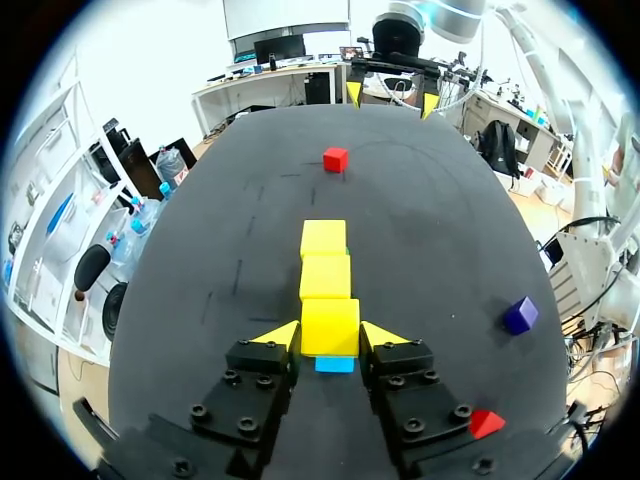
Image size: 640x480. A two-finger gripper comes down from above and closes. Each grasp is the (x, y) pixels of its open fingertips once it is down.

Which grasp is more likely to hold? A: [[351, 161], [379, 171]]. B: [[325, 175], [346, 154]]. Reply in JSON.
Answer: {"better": "B", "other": "finger_hits_object"}

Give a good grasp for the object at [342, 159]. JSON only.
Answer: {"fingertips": [[318, 171], [350, 157]]}

